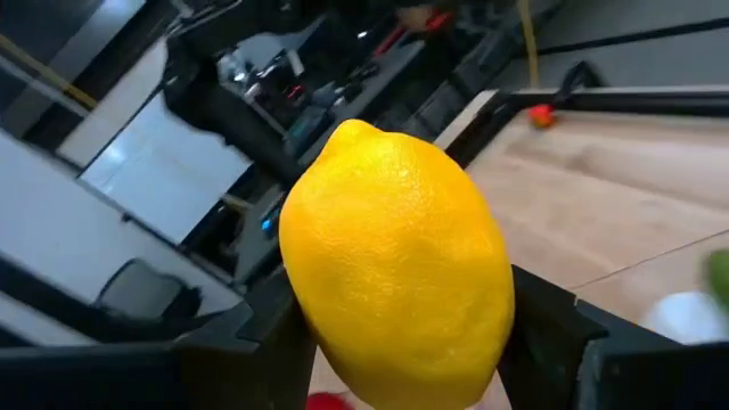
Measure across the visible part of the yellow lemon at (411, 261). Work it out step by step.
Physical size ≈ 4.5 cm
Edges: (304, 315), (494, 220)
Size in pixels = √((494 − 304)² + (315 − 220)²) = 212 px
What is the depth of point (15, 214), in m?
2.66
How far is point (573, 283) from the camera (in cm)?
35.4
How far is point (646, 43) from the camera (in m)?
1.91
